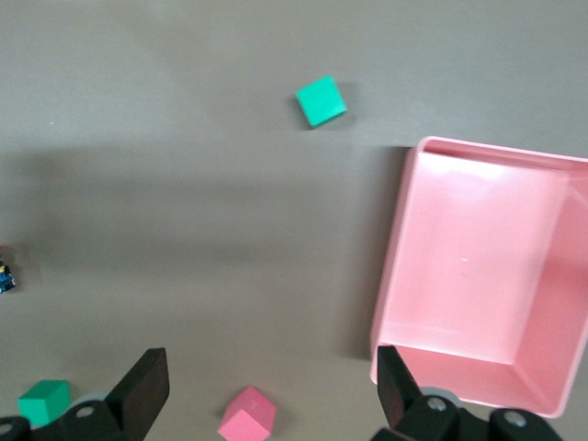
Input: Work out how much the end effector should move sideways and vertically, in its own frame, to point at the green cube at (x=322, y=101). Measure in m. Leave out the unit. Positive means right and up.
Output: 0.047, 0.178
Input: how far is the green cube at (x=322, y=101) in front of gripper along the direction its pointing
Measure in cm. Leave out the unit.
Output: 30.9
